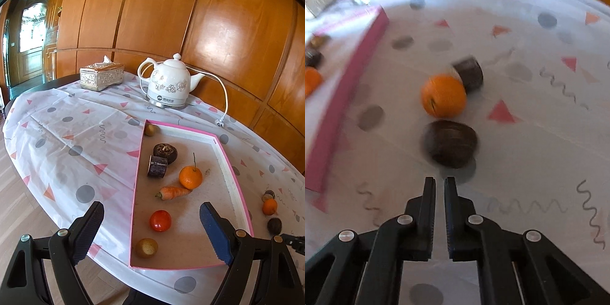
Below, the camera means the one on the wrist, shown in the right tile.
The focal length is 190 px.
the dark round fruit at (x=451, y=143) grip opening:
1.6 inches
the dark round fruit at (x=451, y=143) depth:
5.3 inches
